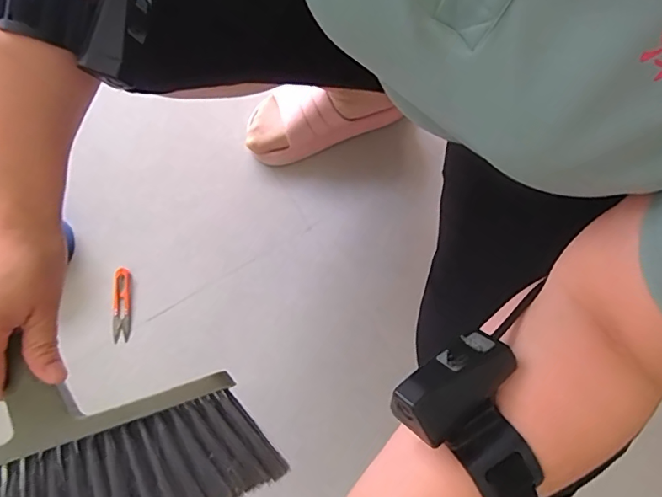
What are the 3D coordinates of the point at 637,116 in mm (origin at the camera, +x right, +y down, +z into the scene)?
(122, -52, 192)

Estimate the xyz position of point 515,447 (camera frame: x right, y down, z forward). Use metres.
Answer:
(0.100, 0.108, 0.260)

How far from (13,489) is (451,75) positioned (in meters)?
0.374

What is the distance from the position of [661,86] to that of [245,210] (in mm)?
613

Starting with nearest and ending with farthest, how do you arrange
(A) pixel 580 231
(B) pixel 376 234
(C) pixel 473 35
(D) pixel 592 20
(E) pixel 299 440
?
1. (D) pixel 592 20
2. (C) pixel 473 35
3. (A) pixel 580 231
4. (E) pixel 299 440
5. (B) pixel 376 234

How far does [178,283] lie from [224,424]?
0.379 m

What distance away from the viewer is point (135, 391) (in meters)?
0.633

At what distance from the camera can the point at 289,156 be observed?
739 millimetres

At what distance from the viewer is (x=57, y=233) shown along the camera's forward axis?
33.8 centimetres

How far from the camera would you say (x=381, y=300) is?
686mm

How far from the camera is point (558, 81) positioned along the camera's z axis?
0.670 ft

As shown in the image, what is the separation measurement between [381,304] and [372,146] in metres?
0.244

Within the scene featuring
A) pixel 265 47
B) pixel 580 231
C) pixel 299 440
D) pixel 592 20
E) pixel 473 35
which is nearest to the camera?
pixel 592 20

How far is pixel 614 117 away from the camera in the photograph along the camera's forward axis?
0.651 feet

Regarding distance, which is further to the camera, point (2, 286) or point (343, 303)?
point (343, 303)

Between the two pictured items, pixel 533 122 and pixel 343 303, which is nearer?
pixel 533 122

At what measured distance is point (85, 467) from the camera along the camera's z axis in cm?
33.2

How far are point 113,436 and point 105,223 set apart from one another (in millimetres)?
436

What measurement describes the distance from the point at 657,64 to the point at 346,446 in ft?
1.868

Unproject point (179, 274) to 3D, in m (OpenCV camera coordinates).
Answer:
(-0.220, 0.037, 0.700)

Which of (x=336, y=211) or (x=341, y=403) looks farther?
(x=336, y=211)

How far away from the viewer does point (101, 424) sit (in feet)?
1.108

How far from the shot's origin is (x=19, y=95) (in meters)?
0.307
